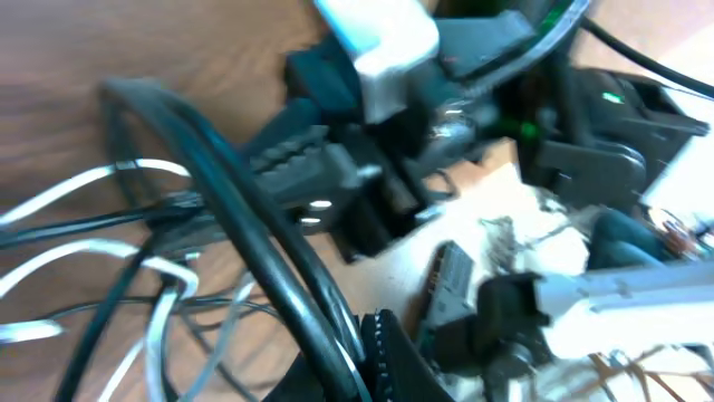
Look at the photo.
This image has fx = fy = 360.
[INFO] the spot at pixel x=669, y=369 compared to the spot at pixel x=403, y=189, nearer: spot at pixel x=403, y=189
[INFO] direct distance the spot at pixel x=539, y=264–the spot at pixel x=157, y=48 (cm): 274
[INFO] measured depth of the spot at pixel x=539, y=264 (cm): 260
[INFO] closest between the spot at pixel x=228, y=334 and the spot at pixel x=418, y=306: spot at pixel x=228, y=334
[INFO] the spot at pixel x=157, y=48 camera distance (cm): 43
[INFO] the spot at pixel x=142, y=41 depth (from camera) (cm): 42
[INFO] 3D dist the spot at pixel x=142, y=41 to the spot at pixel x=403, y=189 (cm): 42
